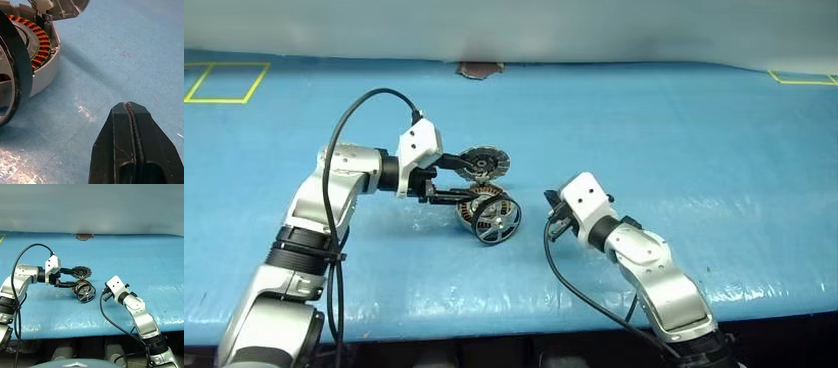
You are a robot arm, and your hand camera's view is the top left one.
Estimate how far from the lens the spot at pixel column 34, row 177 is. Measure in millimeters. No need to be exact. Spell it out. one hundred eighteen millimetres
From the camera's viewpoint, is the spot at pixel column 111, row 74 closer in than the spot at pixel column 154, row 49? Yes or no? yes
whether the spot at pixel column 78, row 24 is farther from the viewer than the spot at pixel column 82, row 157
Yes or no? yes
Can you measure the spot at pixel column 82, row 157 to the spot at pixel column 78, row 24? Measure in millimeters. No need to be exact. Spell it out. one hundred sixty-two millimetres
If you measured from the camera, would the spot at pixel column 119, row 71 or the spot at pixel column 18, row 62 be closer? the spot at pixel column 18, row 62
